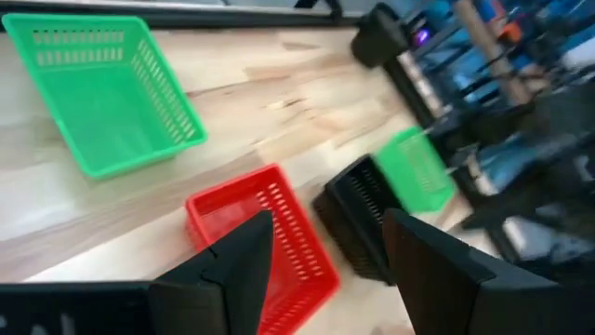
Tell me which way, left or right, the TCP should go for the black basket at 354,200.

Right

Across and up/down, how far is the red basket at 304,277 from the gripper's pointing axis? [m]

0.006 meters left; 0.190 meters down

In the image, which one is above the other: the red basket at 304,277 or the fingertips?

The fingertips

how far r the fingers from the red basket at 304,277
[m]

0.277 meters

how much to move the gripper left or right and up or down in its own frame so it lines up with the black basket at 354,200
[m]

0.075 meters right; 0.151 meters down

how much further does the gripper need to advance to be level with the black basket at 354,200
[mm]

336 millimeters

